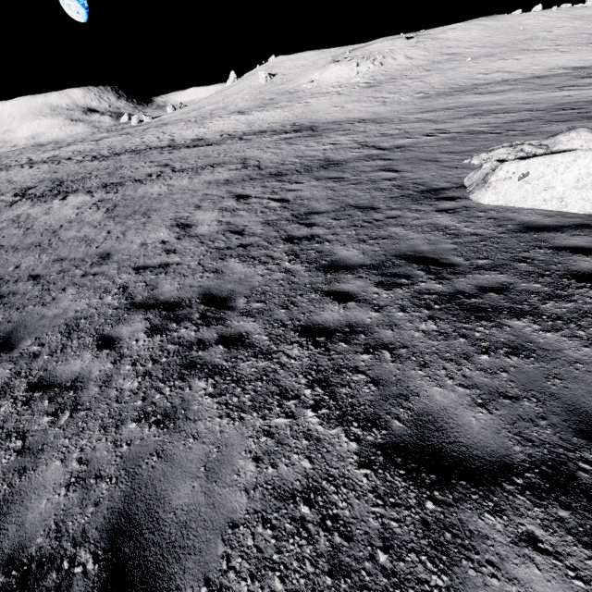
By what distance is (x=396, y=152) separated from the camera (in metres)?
15.0

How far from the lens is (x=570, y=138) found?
35.1 ft

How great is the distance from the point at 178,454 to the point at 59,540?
1.06 meters

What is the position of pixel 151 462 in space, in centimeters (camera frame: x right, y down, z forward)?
(-146, 167, 298)

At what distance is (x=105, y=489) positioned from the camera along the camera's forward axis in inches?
111

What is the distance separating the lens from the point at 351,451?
270cm

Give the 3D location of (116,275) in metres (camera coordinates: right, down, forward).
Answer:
(-4.75, -0.55, 7.81)

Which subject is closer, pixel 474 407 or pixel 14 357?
pixel 474 407

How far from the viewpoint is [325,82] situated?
4697cm

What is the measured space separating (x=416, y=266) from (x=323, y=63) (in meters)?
63.6

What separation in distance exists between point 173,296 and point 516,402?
233 inches

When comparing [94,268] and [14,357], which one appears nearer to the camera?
[14,357]

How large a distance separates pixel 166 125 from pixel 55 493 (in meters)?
65.4

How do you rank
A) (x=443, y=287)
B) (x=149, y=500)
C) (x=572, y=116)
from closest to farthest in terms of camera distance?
(x=149, y=500) < (x=443, y=287) < (x=572, y=116)

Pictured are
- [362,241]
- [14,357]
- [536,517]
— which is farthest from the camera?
[362,241]

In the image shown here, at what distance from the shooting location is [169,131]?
149 feet

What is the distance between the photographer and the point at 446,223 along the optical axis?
713 cm

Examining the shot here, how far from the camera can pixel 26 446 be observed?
3.44m

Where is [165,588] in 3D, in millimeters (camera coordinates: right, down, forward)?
(-927, 2073, 2096)

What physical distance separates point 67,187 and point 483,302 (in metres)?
26.7

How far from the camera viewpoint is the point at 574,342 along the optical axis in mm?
3340

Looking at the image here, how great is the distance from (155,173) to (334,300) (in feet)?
67.1

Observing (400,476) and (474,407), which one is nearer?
(400,476)
